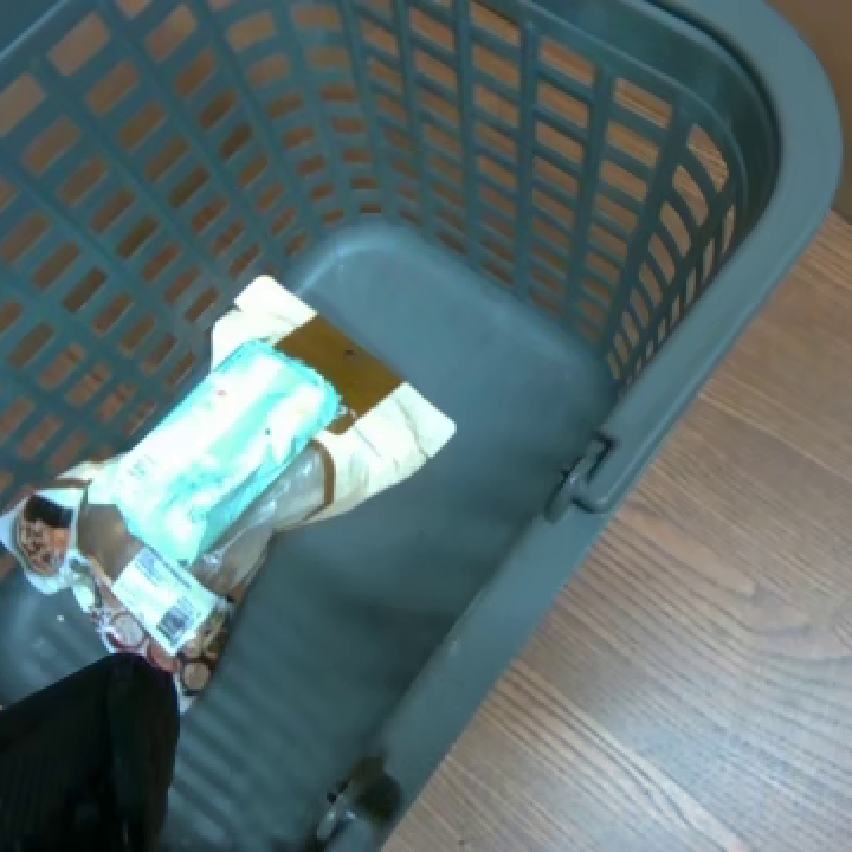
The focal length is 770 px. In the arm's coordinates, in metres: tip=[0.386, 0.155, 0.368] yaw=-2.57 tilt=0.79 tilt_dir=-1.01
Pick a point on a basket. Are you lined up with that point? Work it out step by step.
Basket: pixel (524, 176)
Spot straight below the gripper: (520, 692)
Offset right in the picture ≈ -0.004 m
Offset up in the picture ≈ 0.240 m
Picture right, in the arm's axes = (cos(yaw), sin(yaw)) = (cos(-2.57), sin(-2.57)) = (-0.841, -0.541)
Picture up, in the arm's axes = (-sin(yaw), cos(yaw)) = (0.541, -0.841)
Move = offset right × picture right + offset up × picture up = -0.004 × (-0.841, -0.541) + 0.240 × (0.541, -0.841) = (0.133, -0.200) m
New position = tip + move = (0.386, 0.155) + (0.133, -0.200) = (0.519, -0.045) m
Length of the move = √(0.133² + (-0.200)²) = 0.240 m
Lined up (within 0.02 m)? 0.240 ≥ 0.02, so no
